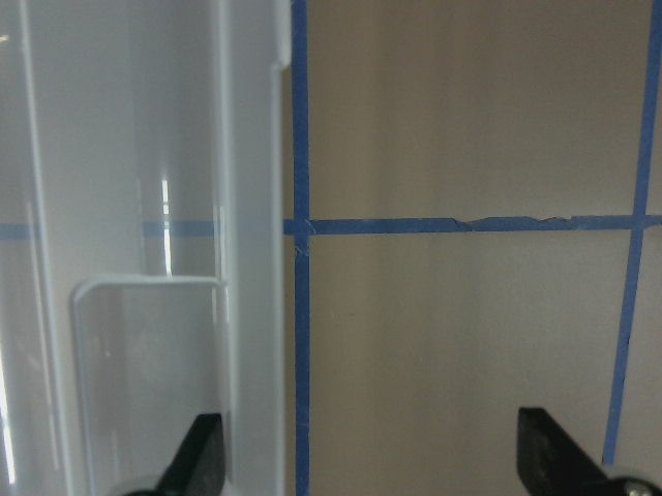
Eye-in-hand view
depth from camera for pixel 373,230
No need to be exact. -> That's 12 in.
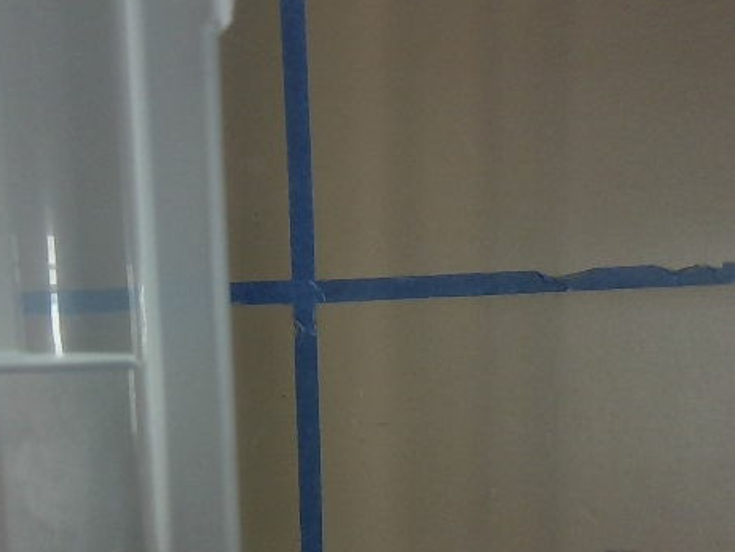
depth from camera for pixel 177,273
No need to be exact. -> That's 12 in.
